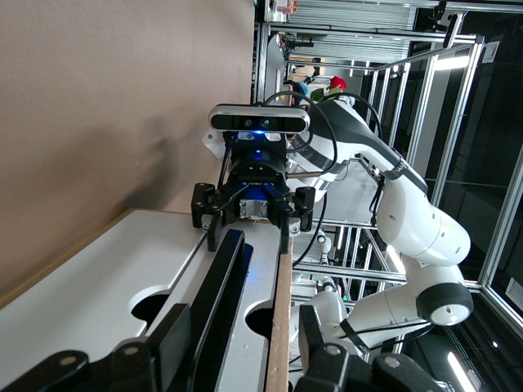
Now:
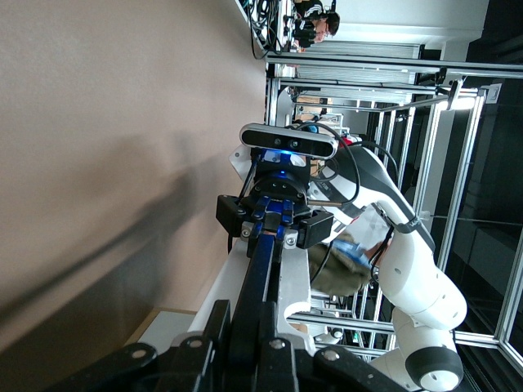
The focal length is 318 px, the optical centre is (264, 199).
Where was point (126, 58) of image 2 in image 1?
out of view
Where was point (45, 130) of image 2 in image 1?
out of view
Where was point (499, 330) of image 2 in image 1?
[483, 275]
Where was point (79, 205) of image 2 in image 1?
[21, 35]
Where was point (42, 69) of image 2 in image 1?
out of view
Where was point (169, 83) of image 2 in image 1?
out of view
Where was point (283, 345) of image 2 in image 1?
on the gripper
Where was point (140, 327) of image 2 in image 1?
[113, 220]
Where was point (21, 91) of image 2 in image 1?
out of view
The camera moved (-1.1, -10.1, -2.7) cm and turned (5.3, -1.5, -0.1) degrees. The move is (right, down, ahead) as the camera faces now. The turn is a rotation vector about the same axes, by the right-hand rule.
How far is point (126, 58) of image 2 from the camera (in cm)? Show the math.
In image 1: out of view, so can't triangulate
Depth by eye: about 31.1 cm
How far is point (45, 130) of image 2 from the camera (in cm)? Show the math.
In image 1: out of view, so can't triangulate
Depth by eye: about 22.4 cm
